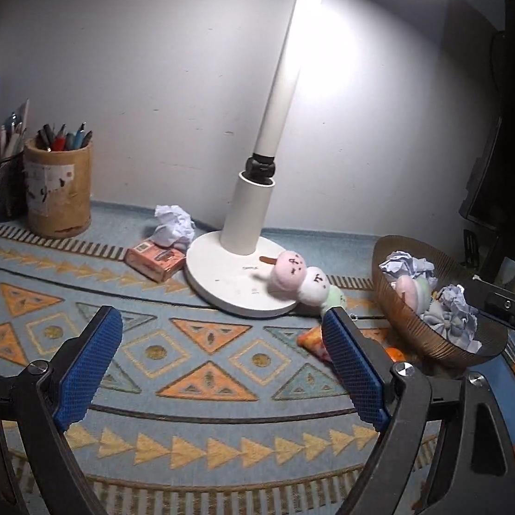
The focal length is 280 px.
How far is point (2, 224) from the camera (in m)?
0.327
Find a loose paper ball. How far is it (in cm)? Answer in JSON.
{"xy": [173, 224], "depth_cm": 34.0}
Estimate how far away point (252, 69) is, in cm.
32.9
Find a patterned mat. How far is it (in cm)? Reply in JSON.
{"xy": [83, 303], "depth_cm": 26.4}
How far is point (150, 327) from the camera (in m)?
0.261
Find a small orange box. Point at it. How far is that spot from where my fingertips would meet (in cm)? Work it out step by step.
Where the fingertips would meet: pixel (218, 306), depth ≈ 13.1 cm
Small orange box: pixel (155, 263), depth ≈ 31.5 cm
Forward = object depth - fingertip depth = 31.5 - 13.1 = 18.4 cm
Right of the fingertips ≈ -7.2 cm
Down from the fingertips ≈ 0.1 cm
Straight-line distance = sqrt(forward^2 + right^2 + down^2) = sqrt(18.4^2 + (-7.2)^2 + 0.1^2) = 19.8 cm
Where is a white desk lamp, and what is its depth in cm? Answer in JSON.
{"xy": [283, 107], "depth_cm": 28.8}
